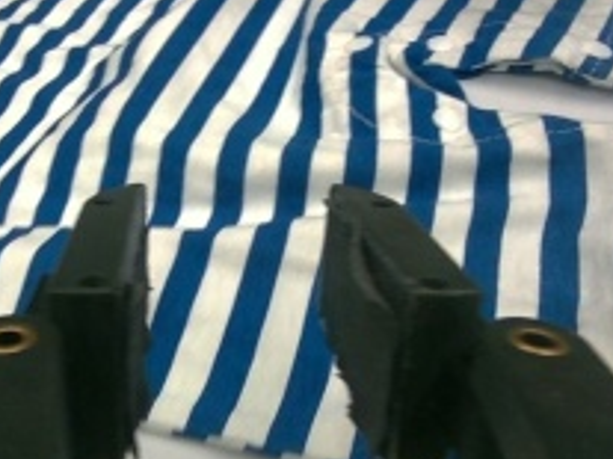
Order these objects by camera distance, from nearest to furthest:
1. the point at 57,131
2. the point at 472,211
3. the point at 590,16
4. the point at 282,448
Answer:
the point at 282,448
the point at 472,211
the point at 57,131
the point at 590,16

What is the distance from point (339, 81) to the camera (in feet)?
0.706

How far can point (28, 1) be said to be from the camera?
280 millimetres

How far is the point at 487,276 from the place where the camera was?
0.176 meters

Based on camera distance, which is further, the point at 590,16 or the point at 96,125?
the point at 590,16

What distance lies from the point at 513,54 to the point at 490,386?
170mm

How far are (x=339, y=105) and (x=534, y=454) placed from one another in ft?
0.530

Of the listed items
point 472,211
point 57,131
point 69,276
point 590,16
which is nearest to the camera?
point 69,276

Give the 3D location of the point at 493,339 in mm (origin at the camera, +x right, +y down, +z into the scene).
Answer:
(21, 13, 80)

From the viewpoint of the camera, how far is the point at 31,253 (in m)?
0.171

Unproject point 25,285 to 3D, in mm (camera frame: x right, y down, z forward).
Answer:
(-77, 15, 166)

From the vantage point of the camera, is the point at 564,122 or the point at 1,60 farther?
the point at 1,60

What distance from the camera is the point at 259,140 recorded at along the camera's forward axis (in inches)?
7.88

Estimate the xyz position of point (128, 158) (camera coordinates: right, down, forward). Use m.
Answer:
(-0.056, -0.022, 0.198)

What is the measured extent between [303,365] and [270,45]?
136 mm

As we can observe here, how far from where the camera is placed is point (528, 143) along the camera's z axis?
0.190m

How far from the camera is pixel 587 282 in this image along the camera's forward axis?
0.172 meters

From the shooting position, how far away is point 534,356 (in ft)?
0.253

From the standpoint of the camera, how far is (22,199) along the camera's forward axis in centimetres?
20.0

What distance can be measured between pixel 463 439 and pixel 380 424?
0.035ft

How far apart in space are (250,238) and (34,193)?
7.8 centimetres

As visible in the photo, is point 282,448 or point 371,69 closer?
point 282,448

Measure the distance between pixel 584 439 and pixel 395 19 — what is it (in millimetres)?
206
